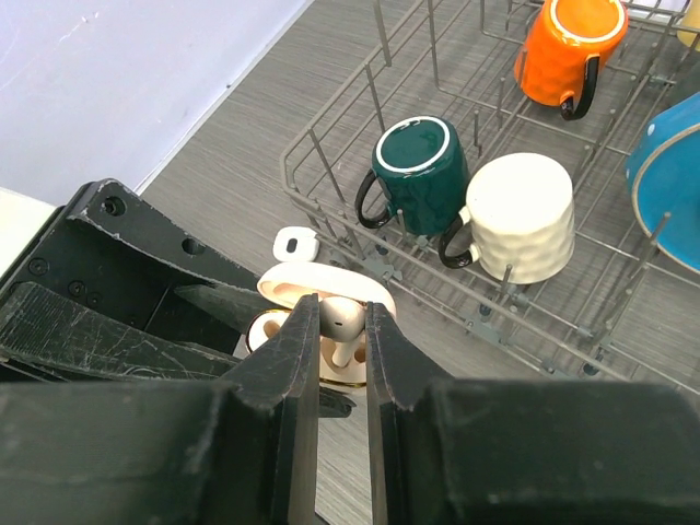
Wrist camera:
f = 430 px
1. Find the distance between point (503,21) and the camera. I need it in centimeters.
I'd say 59 cm.
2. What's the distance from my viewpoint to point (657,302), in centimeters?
Approximately 40 cm.
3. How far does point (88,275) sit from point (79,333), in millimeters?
About 29 mm.
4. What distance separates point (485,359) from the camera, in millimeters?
Somewhere near 414 mm.
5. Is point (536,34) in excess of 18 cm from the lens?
yep
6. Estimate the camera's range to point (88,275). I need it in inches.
Point (88,275) sits about 6 in away.
